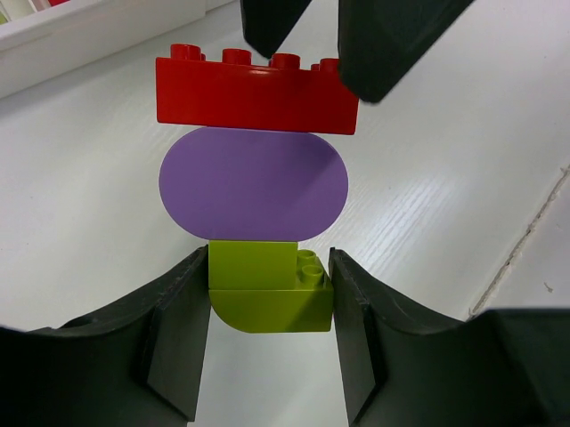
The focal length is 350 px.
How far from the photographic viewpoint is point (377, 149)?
0.283 m

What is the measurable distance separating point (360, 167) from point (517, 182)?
0.147m

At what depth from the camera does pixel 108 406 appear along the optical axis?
6.4 cm

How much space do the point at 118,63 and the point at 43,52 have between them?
4.9cm

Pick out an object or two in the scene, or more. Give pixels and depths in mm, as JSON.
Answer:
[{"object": "purple oval plate", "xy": [252, 184], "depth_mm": 115}, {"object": "yellow-green plastic brick", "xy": [267, 284], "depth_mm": 127}]

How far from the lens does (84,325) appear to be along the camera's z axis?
72 millimetres

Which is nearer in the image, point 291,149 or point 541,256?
point 291,149

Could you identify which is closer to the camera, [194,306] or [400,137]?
[194,306]

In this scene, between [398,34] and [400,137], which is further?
[400,137]

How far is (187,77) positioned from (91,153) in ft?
0.582

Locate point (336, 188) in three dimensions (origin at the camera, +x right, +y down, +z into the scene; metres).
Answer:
(0.016, -0.009, 0.119)

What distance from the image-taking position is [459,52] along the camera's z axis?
1.002 feet

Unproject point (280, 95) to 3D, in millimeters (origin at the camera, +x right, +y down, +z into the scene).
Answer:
(-3, -37, 108)

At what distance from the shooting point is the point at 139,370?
0.073 metres

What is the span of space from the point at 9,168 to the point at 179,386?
0.221 m

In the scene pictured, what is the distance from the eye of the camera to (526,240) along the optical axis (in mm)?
300

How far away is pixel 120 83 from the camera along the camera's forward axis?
9.87 inches

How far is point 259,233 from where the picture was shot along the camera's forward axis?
0.121m
